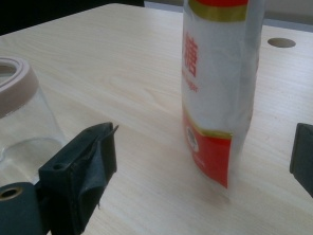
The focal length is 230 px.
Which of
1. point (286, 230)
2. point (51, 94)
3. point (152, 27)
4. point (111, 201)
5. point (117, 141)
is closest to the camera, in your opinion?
point (286, 230)

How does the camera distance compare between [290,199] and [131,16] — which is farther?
[131,16]

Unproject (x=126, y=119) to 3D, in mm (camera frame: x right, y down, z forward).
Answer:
(-35, 2, 278)

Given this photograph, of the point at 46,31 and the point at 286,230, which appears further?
the point at 46,31

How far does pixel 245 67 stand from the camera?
4.60 inches

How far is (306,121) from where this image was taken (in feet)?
0.783

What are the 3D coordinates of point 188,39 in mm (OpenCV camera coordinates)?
(20, -47, 136)

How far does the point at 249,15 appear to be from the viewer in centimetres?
10.1

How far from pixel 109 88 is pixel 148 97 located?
6.6 cm

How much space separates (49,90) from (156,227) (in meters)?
0.266

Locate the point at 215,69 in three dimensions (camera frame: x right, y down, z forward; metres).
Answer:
(0.033, -0.027, 0.125)

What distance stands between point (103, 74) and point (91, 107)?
0.286 ft

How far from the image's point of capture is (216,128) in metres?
0.147

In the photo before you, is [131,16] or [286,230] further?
[131,16]

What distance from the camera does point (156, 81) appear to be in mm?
338

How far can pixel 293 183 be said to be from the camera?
0.182m

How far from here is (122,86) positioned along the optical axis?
13.35 inches

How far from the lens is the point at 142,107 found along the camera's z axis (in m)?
0.292

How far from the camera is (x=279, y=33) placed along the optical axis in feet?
1.451

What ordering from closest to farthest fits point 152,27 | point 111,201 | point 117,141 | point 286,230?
point 286,230 → point 111,201 → point 117,141 → point 152,27

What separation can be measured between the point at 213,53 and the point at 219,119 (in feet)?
0.138

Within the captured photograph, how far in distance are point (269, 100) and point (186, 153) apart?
0.136m

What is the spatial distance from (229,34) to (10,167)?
20.1 cm
